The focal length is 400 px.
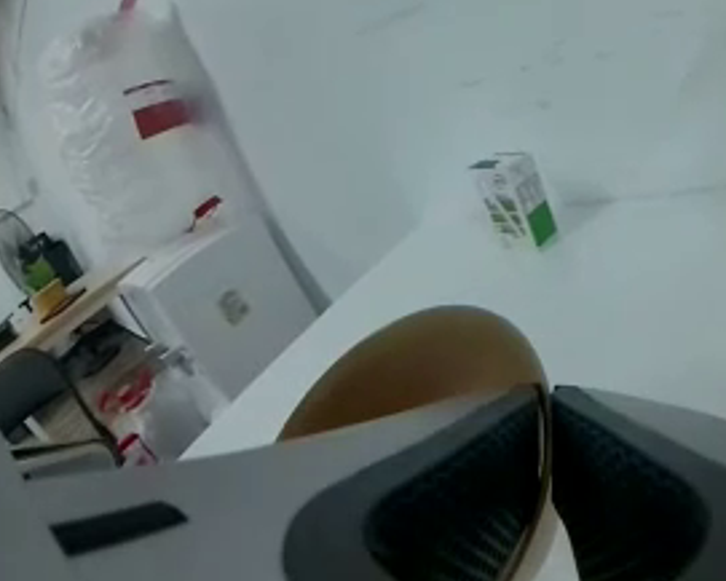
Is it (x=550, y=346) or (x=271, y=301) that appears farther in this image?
(x=271, y=301)

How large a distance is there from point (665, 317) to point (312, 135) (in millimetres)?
628

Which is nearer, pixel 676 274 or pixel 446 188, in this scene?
pixel 676 274

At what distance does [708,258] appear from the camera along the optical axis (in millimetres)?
257

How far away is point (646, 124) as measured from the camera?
33.3cm

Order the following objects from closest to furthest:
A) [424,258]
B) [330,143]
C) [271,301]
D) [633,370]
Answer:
[633,370], [424,258], [330,143], [271,301]

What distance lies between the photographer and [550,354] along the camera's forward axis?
0.949 feet

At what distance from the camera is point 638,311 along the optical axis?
267 mm

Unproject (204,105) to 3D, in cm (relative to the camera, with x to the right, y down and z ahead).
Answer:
(-37.0, -37.8, 88.7)

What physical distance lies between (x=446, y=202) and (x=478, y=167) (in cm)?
18.9

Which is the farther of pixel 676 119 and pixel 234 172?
pixel 234 172

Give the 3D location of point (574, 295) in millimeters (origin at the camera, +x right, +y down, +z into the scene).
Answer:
(180, 11, 325)

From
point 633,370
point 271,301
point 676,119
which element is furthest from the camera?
point 271,301

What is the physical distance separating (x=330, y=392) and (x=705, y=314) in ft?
0.836

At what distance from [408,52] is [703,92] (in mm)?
375

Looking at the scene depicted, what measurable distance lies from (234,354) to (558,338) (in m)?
0.746

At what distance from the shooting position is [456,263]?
486 millimetres

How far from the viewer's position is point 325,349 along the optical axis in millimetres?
471

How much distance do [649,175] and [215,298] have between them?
81.5cm

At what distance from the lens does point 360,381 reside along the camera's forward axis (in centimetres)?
17.3

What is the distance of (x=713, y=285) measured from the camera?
23.5cm

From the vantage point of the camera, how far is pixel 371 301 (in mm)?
515

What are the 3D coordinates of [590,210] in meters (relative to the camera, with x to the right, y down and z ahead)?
(0.266, -0.091, 0.425)
